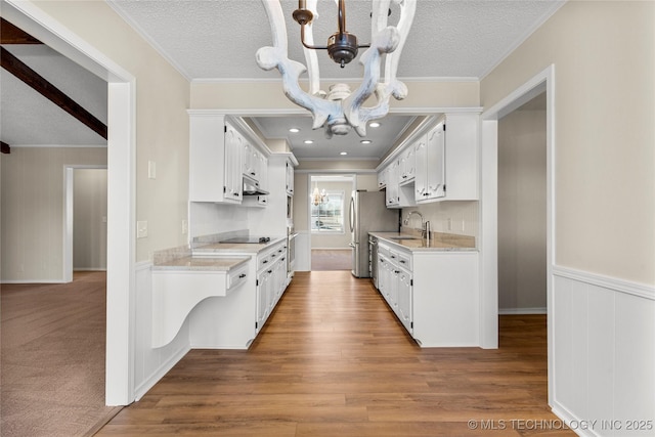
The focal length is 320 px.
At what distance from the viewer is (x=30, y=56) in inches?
135

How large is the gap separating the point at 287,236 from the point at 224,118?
2347 millimetres

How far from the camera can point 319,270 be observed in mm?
7438

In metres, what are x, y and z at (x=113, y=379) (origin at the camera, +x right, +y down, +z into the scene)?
(-1.39, 1.04, 2.06)

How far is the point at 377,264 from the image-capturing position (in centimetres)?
537

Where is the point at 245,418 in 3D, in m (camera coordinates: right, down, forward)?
(-0.50, 1.22, 1.93)

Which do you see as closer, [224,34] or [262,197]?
[224,34]

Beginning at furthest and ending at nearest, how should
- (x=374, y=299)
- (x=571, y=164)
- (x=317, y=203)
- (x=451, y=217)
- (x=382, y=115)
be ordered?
(x=317, y=203) → (x=374, y=299) → (x=451, y=217) → (x=571, y=164) → (x=382, y=115)

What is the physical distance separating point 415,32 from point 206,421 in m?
2.93

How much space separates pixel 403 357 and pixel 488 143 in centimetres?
212

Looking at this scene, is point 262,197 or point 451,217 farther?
point 262,197

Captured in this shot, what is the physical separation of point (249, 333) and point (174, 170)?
1.62 meters

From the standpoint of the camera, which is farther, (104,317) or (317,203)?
(317,203)

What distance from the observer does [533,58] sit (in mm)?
2268

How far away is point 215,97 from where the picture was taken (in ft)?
10.2

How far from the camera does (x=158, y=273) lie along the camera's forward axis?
93.9 inches

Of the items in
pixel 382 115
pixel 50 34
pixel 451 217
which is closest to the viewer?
pixel 382 115

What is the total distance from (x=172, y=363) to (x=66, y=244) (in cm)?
482

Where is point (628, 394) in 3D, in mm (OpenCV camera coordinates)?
(1417, 827, 1491)

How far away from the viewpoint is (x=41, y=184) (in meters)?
5.83

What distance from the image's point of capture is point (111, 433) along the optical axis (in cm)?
180

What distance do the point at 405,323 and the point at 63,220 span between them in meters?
6.28

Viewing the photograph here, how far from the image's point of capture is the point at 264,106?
310cm
